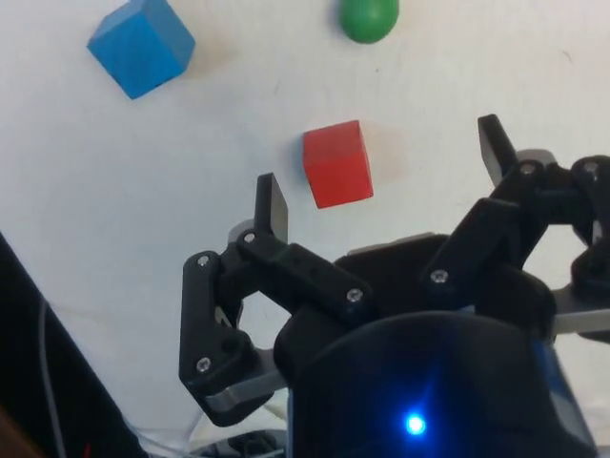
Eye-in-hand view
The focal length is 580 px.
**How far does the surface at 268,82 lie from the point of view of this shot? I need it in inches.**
18.6 inches

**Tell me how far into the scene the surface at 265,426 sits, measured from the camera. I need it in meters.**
0.842 meters

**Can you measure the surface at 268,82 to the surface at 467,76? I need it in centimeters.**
16.0 centimeters

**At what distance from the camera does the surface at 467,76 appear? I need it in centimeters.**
46.9 centimeters

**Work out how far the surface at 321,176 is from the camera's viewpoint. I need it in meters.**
0.474 meters

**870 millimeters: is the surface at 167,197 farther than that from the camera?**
No

